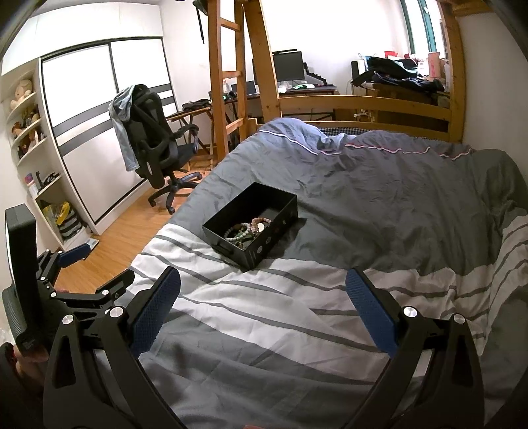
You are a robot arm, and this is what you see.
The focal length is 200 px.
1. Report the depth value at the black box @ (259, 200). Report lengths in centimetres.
50.8 cm
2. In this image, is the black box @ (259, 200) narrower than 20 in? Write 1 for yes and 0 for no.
1
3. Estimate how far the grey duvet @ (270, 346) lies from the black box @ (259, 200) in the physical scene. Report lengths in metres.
0.347 m
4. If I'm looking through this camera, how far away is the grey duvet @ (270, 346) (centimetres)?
23.6 cm
